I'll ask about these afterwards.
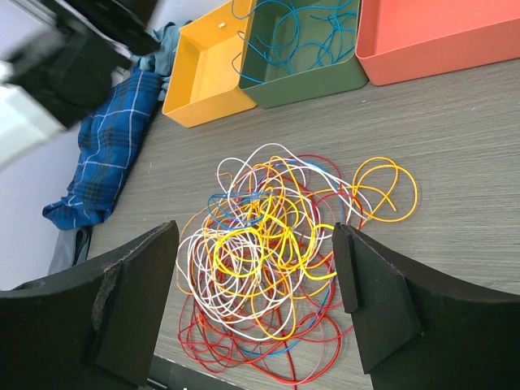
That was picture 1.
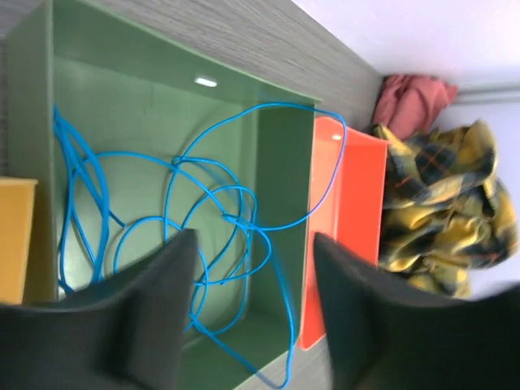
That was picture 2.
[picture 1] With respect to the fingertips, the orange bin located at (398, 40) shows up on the right side of the frame.
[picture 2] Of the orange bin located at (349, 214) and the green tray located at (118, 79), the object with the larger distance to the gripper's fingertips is the orange bin.
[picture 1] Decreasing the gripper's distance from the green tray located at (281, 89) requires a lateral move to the right.
